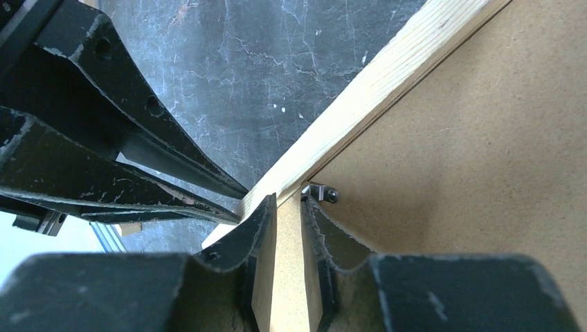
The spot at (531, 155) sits 9.0 centimetres from the camera.
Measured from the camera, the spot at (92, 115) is 12.7 centimetres away.
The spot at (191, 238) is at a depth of 28.1 centimetres.
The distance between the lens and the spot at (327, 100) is 14.8 centimetres.
